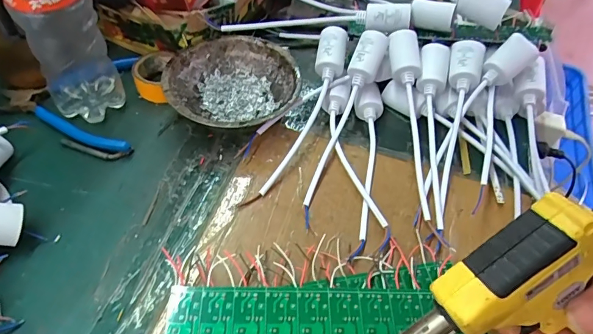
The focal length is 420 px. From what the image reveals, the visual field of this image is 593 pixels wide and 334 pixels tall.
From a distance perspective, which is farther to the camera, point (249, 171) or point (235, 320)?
point (249, 171)

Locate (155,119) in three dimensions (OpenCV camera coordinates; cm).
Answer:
(-13.7, -4.6, 41.4)

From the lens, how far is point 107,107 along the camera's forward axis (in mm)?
413

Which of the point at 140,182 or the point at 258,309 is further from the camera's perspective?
the point at 140,182

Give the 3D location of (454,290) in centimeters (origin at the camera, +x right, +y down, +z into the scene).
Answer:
(7.6, 6.0, 20.3)

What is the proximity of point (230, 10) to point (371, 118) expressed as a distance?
0.182 metres

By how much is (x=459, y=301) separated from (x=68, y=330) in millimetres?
252

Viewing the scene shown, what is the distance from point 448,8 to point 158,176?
326mm

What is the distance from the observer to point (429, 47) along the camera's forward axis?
424mm

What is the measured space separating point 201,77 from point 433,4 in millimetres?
247

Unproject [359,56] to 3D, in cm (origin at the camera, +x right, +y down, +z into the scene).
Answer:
(5.9, -10.4, 40.0)

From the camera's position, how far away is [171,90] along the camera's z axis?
39.1 centimetres

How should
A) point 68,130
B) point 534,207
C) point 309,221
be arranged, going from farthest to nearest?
1. point 68,130
2. point 309,221
3. point 534,207

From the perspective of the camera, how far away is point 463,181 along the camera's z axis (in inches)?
15.42

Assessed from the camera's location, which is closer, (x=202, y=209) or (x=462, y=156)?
(x=202, y=209)

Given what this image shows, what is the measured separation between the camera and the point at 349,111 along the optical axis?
415 millimetres

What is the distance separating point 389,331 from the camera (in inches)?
10.48

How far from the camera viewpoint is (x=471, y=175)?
39.7 centimetres

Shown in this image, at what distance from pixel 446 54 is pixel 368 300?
0.856 feet

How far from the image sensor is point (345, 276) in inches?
11.91

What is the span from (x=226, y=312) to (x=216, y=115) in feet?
0.687

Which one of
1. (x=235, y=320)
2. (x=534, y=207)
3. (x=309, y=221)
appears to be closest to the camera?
(x=534, y=207)

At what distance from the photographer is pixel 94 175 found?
0.366 m
